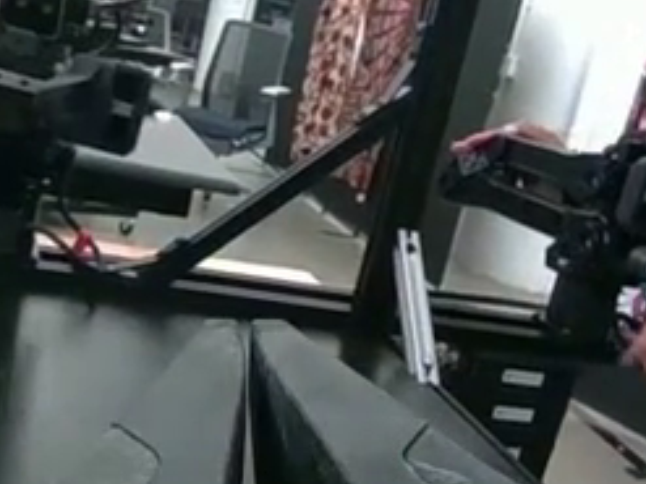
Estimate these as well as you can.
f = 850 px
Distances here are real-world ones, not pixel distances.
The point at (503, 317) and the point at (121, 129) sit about twenty-three inches from each other.
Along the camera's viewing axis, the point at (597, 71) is one hundred eighty-six inches out.
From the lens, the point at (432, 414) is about twenty-eight inches away.
